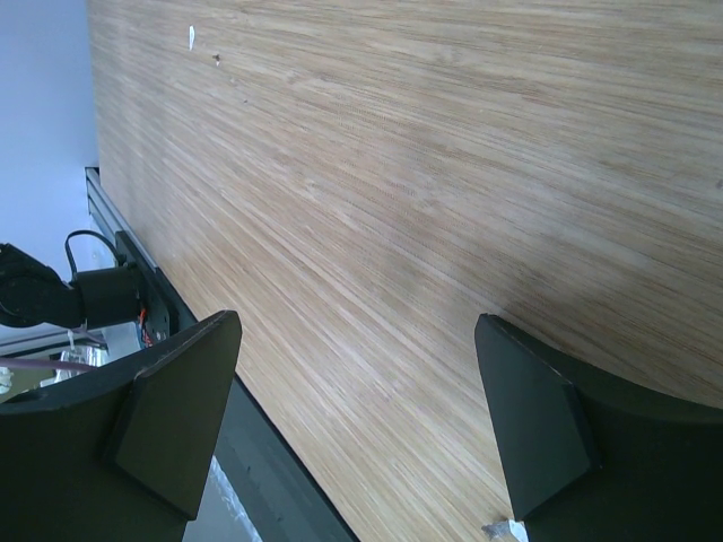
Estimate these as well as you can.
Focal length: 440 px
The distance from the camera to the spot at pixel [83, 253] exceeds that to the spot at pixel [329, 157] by 52 centimeters.
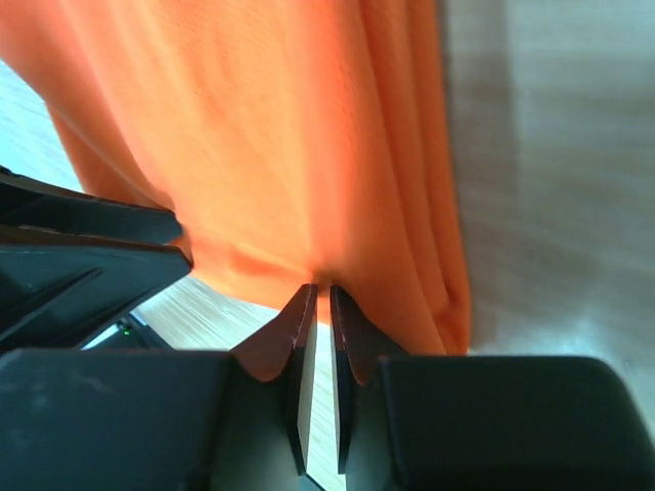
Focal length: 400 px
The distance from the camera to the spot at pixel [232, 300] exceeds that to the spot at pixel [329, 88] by 15 centimeters.
